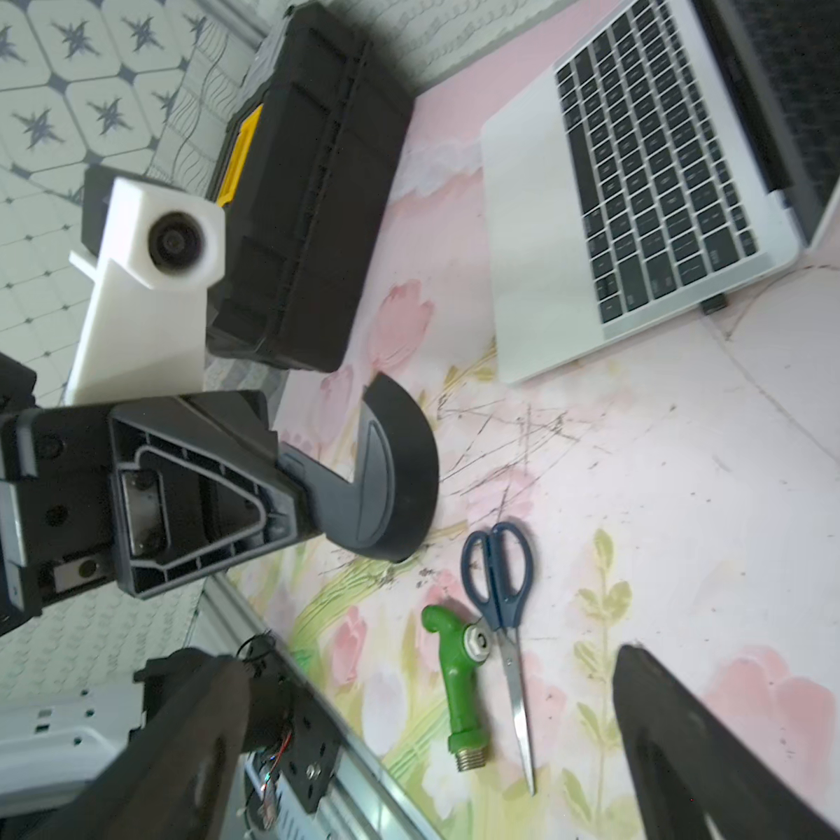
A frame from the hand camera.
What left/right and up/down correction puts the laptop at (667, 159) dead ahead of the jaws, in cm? 17.6 centimeters to the right; 8.8 centimeters up.
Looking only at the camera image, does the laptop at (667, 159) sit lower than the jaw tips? No.
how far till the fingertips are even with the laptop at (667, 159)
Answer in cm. 32.7 centimeters.
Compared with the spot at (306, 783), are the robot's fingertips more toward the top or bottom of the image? Top.
